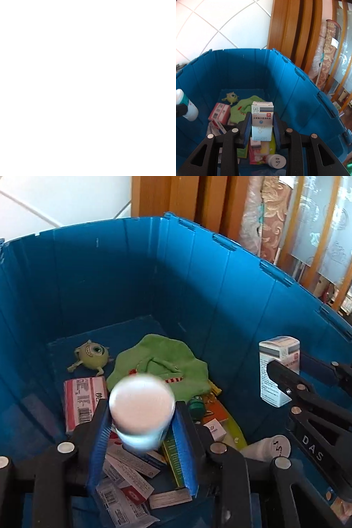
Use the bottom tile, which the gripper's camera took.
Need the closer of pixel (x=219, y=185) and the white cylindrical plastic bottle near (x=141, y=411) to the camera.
the white cylindrical plastic bottle near (x=141, y=411)

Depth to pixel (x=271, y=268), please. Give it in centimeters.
29.7 centimeters

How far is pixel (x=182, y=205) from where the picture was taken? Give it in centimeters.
62.0 centimeters

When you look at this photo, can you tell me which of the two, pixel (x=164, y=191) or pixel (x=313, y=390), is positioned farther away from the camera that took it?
pixel (x=164, y=191)

